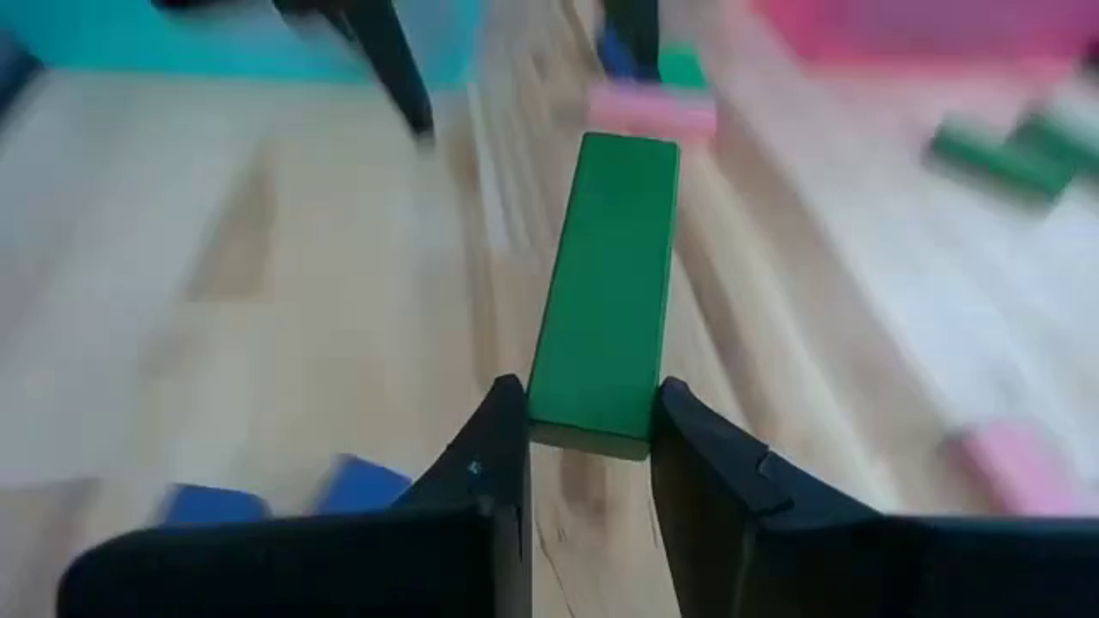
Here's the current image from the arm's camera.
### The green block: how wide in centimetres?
2.4 cm or so.

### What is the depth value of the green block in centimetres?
The depth is 11.3 cm.

